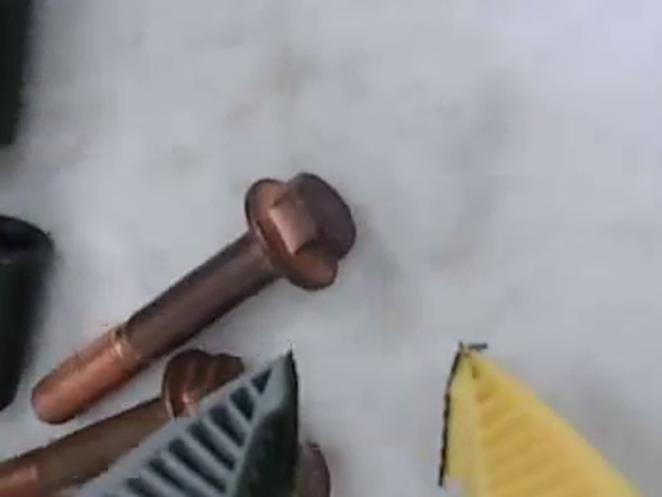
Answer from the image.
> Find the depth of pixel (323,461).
roughly 17.2 cm
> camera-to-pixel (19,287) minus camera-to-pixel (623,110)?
roughly 2.5 cm
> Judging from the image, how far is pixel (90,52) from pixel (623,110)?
roughly 9.9 cm
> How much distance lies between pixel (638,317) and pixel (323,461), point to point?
roughly 6.7 cm
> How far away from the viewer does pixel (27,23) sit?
roughly 16.2 cm
